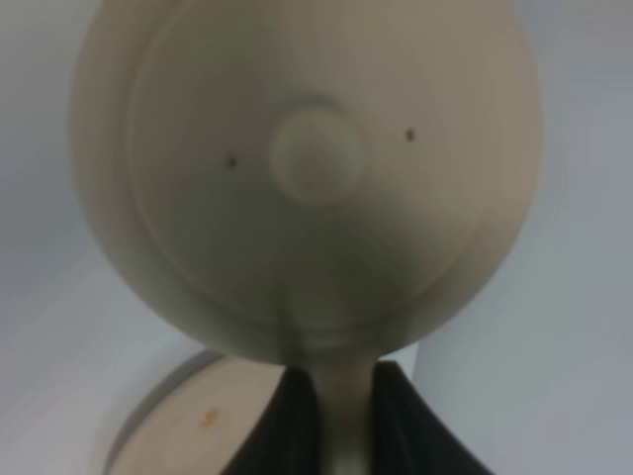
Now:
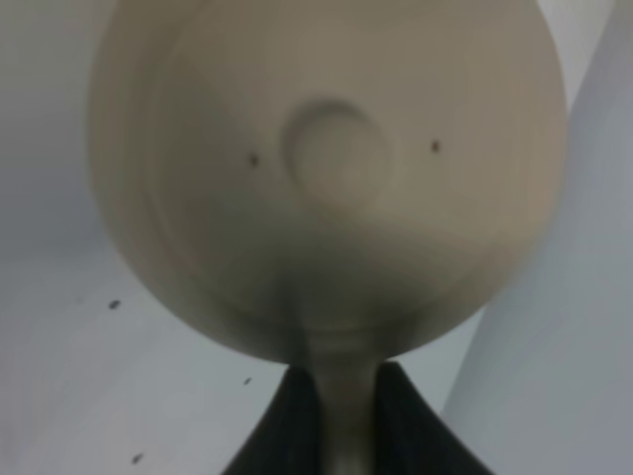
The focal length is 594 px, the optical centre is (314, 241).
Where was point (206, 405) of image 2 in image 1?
out of view
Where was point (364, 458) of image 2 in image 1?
on the gripper
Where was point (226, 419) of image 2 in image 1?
out of view
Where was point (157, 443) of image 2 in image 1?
out of view
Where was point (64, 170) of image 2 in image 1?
out of view
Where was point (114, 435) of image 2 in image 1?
out of view
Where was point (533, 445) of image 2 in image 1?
[535, 347]
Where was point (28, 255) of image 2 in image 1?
out of view
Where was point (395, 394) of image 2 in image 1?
on the gripper
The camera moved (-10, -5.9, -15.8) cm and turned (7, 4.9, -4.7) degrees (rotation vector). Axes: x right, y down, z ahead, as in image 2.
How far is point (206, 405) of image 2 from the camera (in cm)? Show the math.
In image 1: out of view, so can't triangulate
Depth by eye ≈ 28.5 cm
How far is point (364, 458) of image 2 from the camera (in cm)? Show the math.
In image 1: it moves with the camera, so can't triangulate
Depth by eye ≈ 10.7 cm
